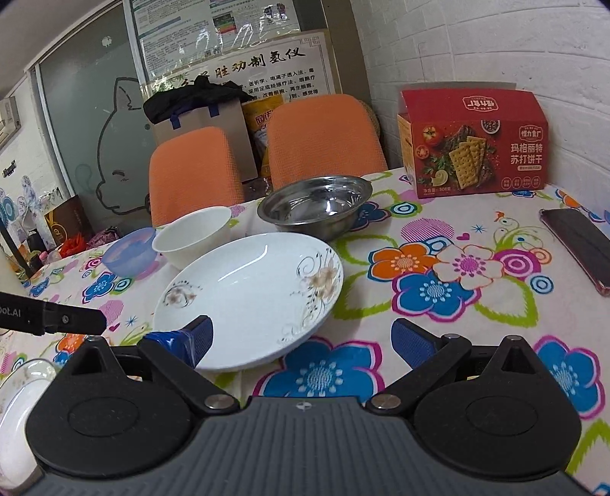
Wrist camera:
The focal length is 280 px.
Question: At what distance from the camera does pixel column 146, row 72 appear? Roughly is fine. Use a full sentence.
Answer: Pixel column 146, row 72 lies at roughly 108cm from the camera.

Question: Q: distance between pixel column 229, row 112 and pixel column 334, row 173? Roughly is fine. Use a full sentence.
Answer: The estimated distance from pixel column 334, row 173 to pixel column 229, row 112 is 57cm.

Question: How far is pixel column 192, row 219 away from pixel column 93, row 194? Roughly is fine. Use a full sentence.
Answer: The actual distance between pixel column 192, row 219 and pixel column 93, row 194 is close to 158cm.

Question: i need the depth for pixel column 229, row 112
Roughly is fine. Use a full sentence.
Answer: The depth of pixel column 229, row 112 is 109cm.

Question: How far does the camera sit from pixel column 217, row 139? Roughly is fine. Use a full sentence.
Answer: Pixel column 217, row 139 lies at roughly 86cm from the camera.

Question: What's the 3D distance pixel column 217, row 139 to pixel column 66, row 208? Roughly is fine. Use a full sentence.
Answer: Pixel column 66, row 208 lies at a distance from pixel column 217, row 139 of about 125cm.

